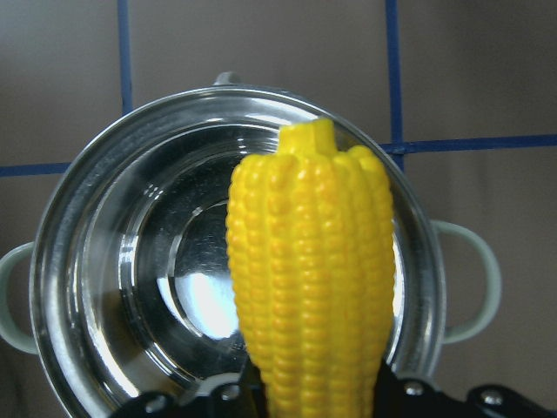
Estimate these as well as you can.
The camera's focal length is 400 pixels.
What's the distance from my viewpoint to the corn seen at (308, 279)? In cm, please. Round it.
11 centimetres
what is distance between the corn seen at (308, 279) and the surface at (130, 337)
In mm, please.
220 millimetres
